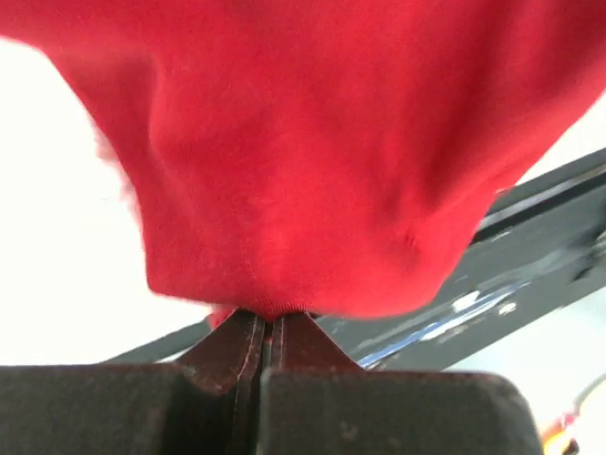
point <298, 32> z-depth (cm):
15.2
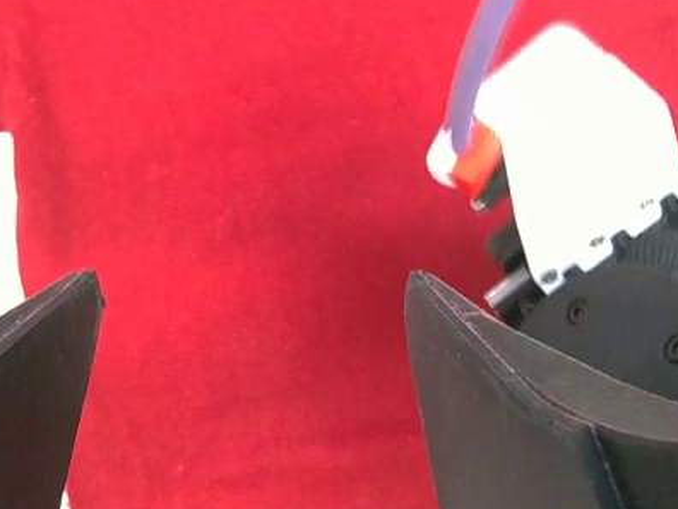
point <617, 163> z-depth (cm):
21.2
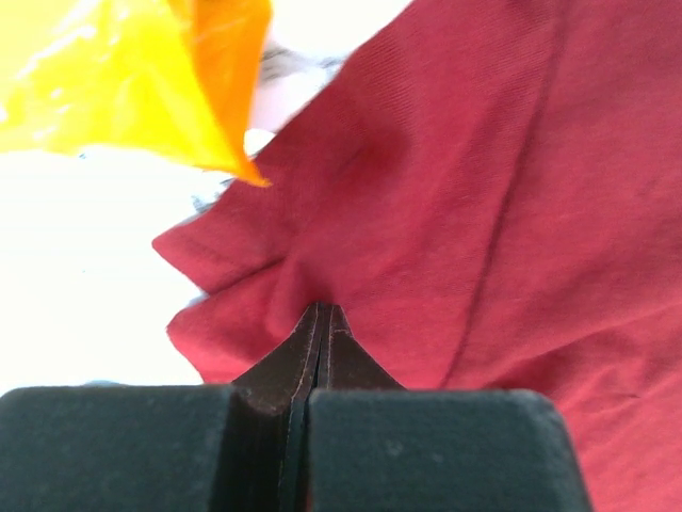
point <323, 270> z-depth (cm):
14.7
